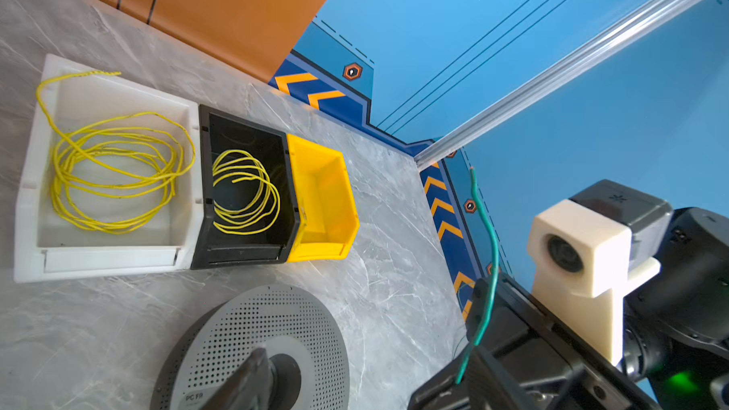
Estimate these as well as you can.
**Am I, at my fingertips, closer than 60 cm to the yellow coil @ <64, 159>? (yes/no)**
Yes.

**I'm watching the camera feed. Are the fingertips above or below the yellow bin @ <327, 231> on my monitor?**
Below.

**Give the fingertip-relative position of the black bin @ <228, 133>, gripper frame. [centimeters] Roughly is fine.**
19 to the left, 1 up, 32 forward

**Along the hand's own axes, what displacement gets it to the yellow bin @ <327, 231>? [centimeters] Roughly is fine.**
7 to the left, 18 down, 38 forward

